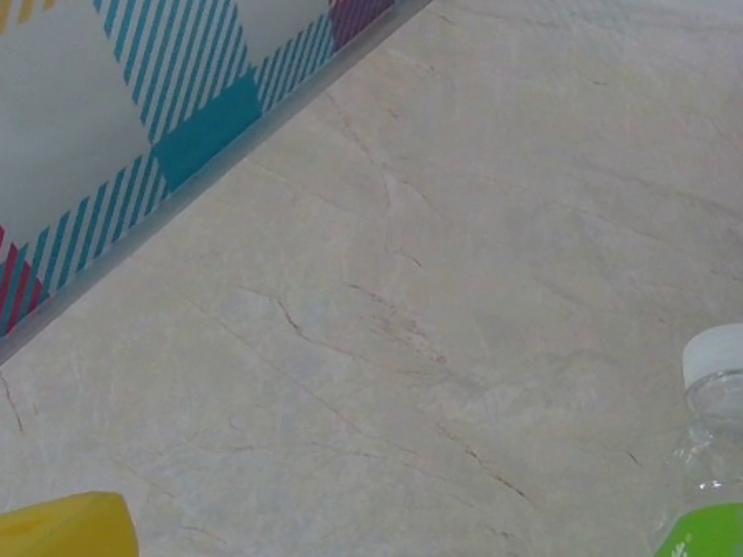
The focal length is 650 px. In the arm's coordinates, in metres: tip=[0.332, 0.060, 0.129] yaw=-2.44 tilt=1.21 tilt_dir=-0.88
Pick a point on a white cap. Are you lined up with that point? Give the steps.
White cap: pixel (740, 345)
Where the gripper would land, going straight down: below the image
Offset right in the image ≈ 0.091 m
Offset up in the image ≈ 0.084 m
Image right, in the arm's axes = (cos(yaw), sin(yaw)) = (cos(-2.44), sin(-2.44)) = (-0.764, -0.645)
Image up, in the arm's axes = (-sin(yaw), cos(yaw)) = (0.645, -0.764)
Move = offset right × image right + offset up × image up = 0.091 × (-0.764, -0.645) + 0.084 × (0.645, -0.764) = (-0.015, -0.123) m
Goal = tip + move = (0.332, 0.060) + (-0.015, -0.123) = (0.317, -0.063) m
Distance to move = √((-0.015)² + (-0.123)²) = 0.124 m
Lined up (within 0.02 m)? 0.124 ≥ 0.02, so no
